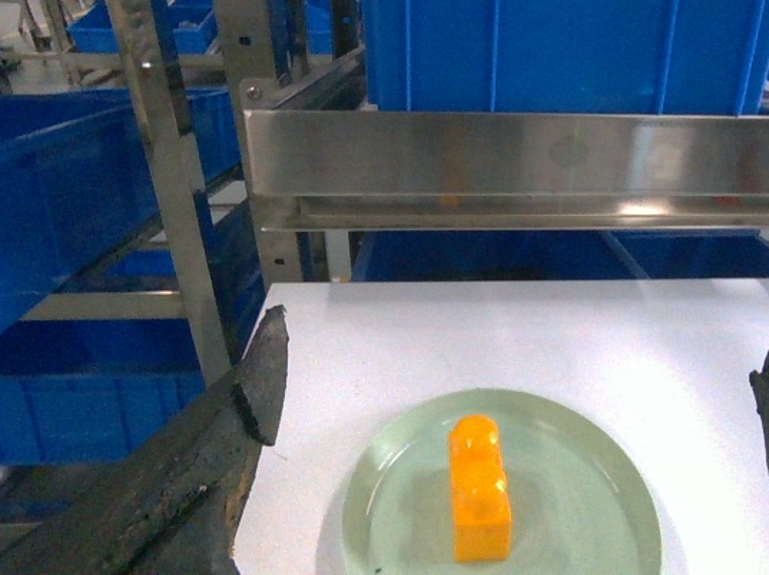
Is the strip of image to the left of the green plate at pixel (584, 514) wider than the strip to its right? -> Yes.
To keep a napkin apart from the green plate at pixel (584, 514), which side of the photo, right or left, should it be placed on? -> Left.
